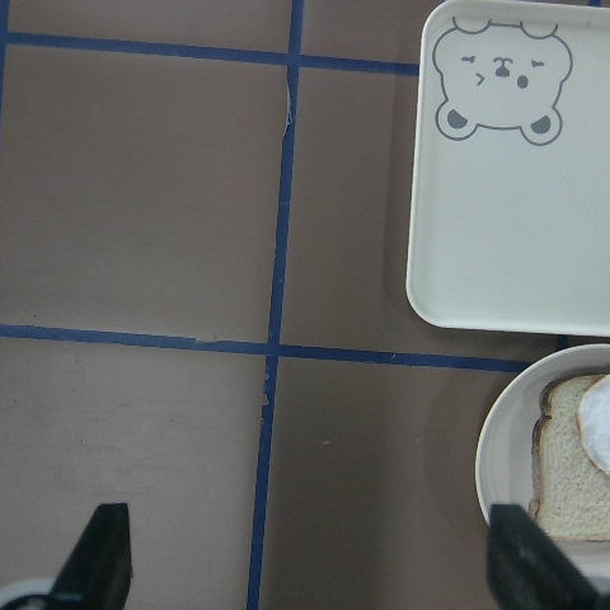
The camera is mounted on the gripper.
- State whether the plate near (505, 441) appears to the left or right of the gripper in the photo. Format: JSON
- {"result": "right"}
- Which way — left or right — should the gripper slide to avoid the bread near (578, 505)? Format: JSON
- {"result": "left"}
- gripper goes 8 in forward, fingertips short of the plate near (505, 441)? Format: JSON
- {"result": true}
